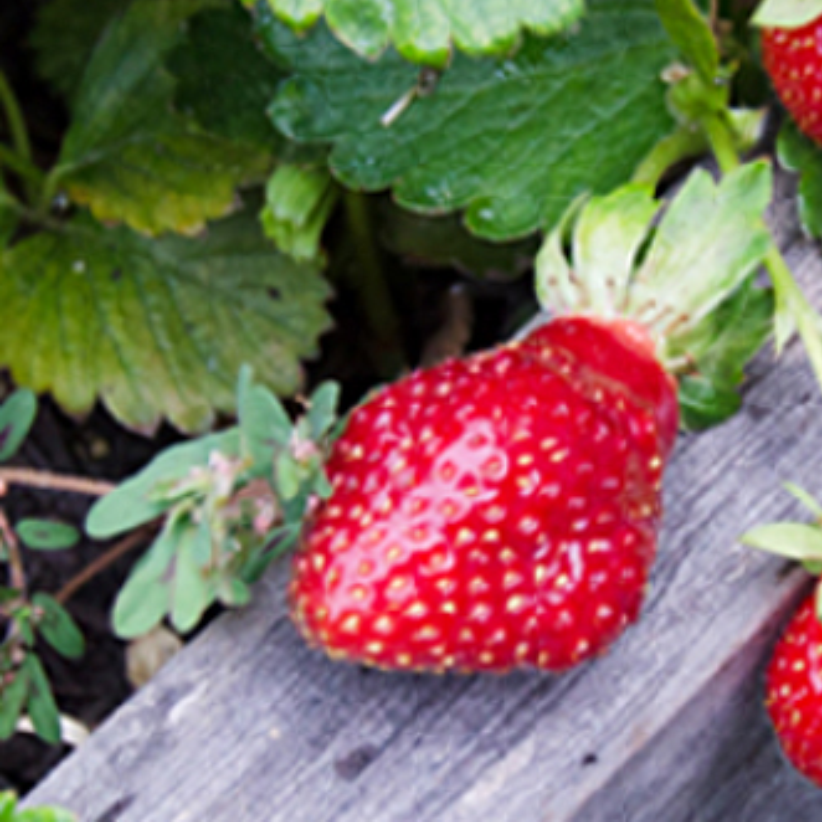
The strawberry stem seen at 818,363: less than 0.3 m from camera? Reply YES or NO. YES.
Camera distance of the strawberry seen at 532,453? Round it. Roughly 0.21 m.
